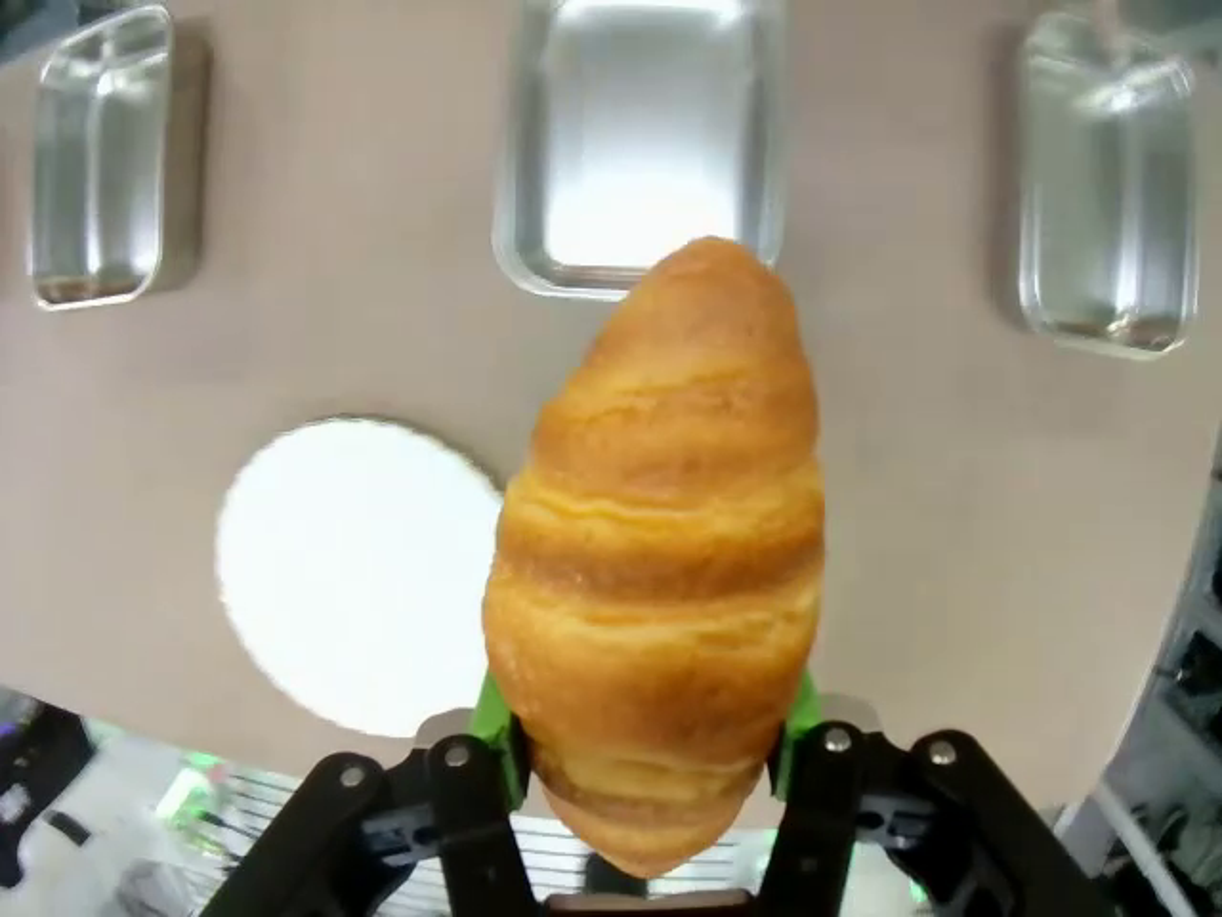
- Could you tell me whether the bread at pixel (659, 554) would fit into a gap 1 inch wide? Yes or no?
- No.
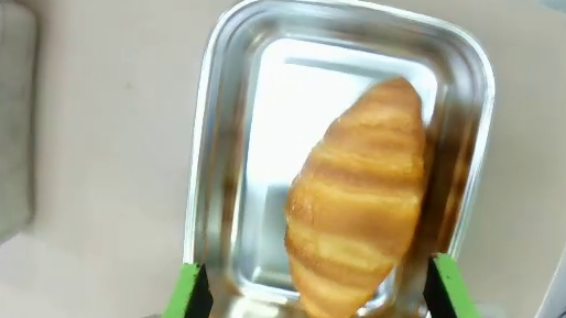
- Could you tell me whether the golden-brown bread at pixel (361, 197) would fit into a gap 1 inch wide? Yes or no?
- No.
